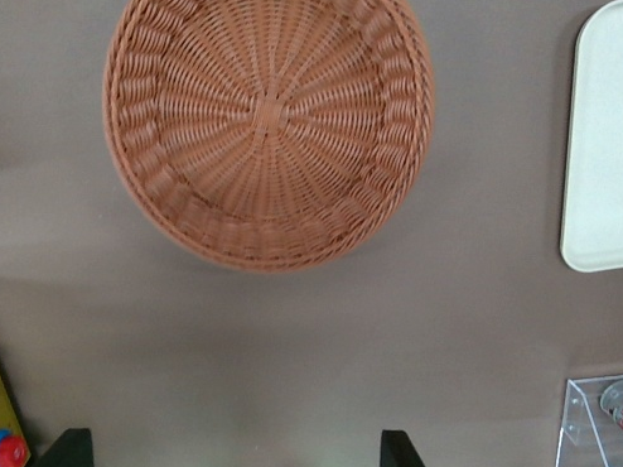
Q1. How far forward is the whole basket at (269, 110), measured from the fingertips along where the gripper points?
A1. 337 mm.

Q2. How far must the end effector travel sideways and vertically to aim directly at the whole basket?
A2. Move 6 mm to the right and 162 mm up to align with the whole basket.

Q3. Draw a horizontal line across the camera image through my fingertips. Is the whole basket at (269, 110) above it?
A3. Yes.

